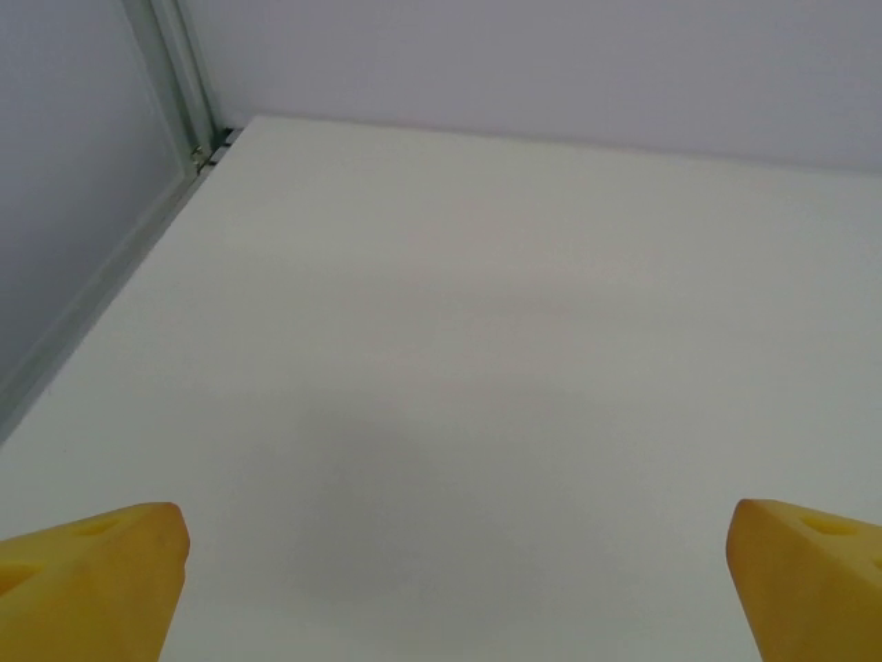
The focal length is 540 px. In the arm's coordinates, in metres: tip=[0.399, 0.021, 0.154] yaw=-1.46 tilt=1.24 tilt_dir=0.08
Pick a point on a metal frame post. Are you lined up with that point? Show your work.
Metal frame post: pixel (172, 83)
Spot straight below the gripper: below the picture
Offset right in the picture ≈ -0.204 m
Offset up in the picture ≈ 0.383 m
Picture right, in the arm's axes = (cos(yaw), sin(yaw)) = (cos(-1.46), sin(-1.46)) = (0.111, -0.994)
Picture up, in the arm's axes = (-sin(yaw), cos(yaw)) = (0.994, 0.111)
Move = offset right × picture right + offset up × picture up = -0.204 × (0.111, -0.994) + 0.383 × (0.994, 0.111) = (0.358, 0.245) m
Goal = tip + move = (0.399, 0.021) + (0.358, 0.245) = (0.757, 0.266) m
Length of the move = √(0.358² + 0.245²) = 0.434 m
Lined up (within 0.02 m)? 0.434 ≥ 0.02, so no
